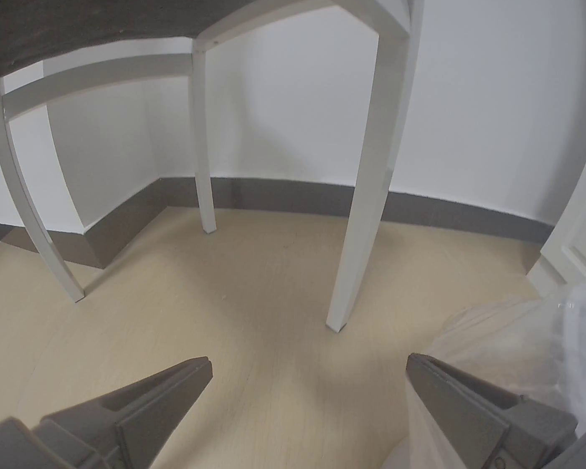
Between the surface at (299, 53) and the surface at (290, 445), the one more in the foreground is the surface at (290, 445).
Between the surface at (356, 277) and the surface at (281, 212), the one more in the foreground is the surface at (356, 277).
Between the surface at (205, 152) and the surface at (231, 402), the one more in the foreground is the surface at (231, 402).
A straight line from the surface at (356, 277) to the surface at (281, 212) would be 383 millimeters long.
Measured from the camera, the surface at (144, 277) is 368 millimeters away.
